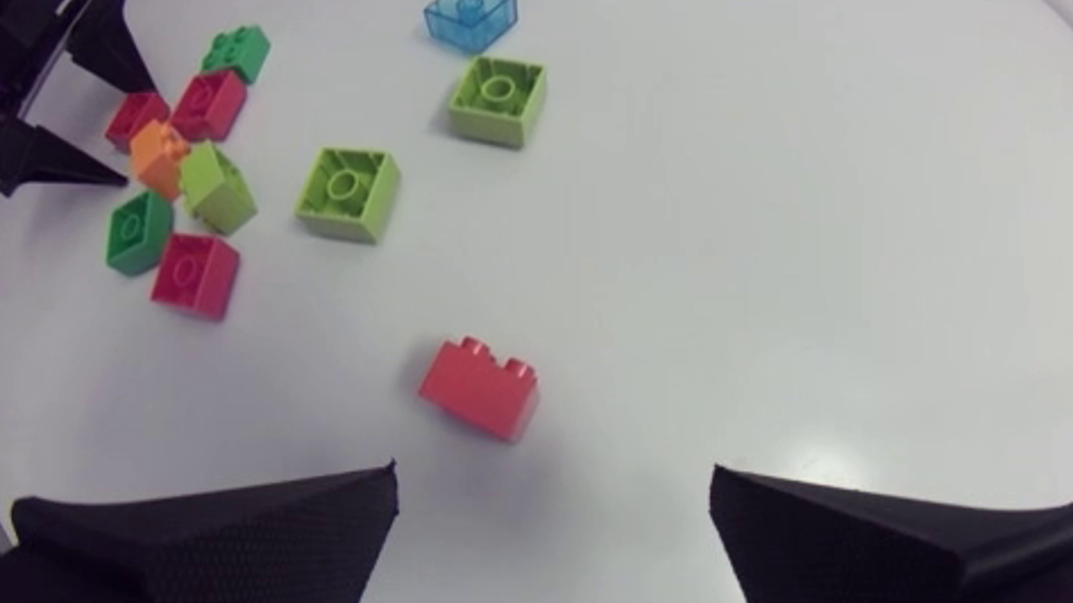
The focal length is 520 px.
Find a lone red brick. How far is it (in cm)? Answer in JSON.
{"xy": [479, 391], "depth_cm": 15.3}
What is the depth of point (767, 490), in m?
0.081
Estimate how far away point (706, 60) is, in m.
0.216
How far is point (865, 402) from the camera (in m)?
0.180
